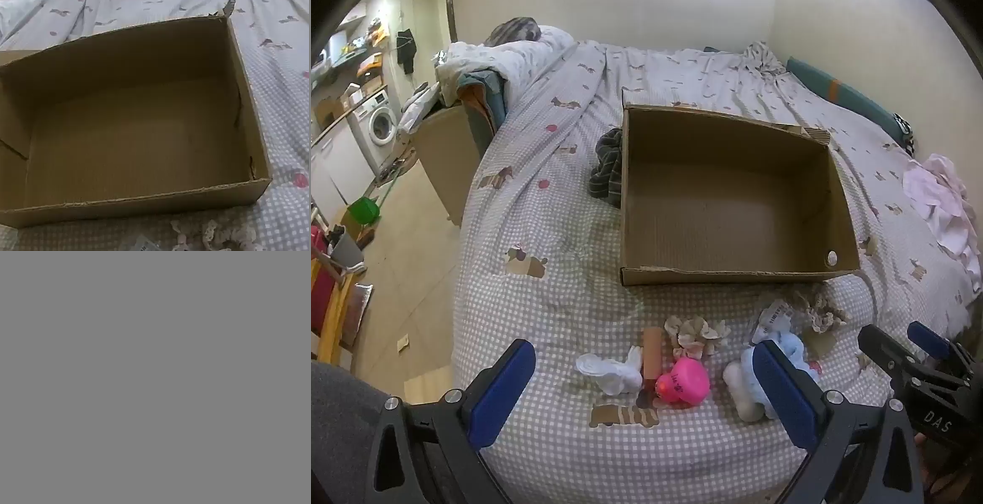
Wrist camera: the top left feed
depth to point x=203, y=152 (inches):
12
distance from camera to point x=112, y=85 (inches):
15
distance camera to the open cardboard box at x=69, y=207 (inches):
8
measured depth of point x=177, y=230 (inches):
9
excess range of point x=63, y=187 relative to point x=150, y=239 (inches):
3
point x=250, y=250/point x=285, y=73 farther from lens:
point x=285, y=73
